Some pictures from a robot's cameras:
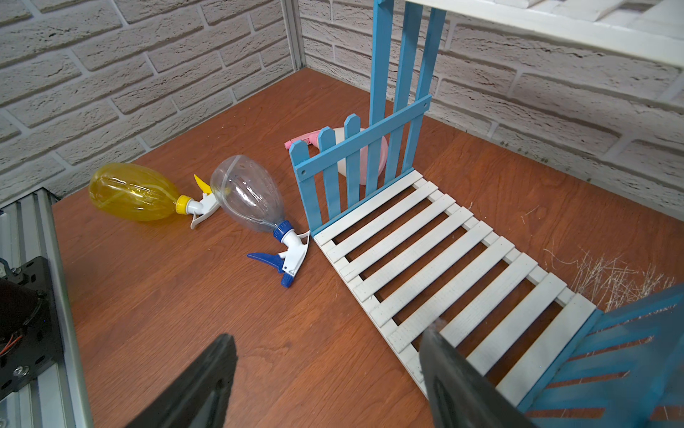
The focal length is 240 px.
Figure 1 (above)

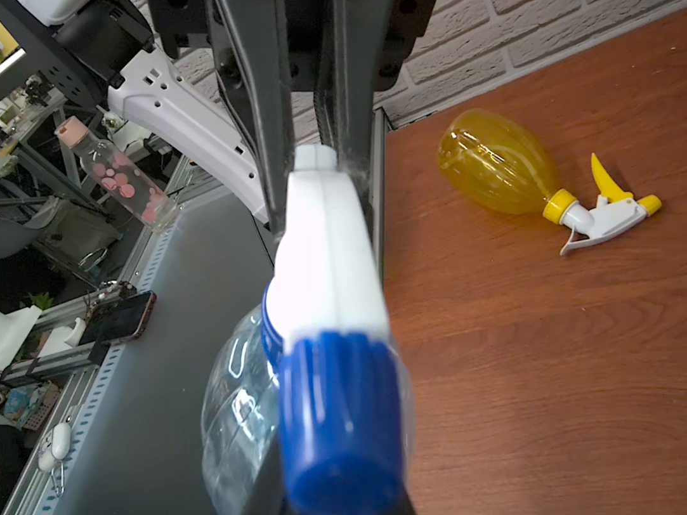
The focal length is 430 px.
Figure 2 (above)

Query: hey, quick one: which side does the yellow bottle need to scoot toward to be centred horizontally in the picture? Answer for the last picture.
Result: Left
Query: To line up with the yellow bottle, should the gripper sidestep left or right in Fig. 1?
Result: Left
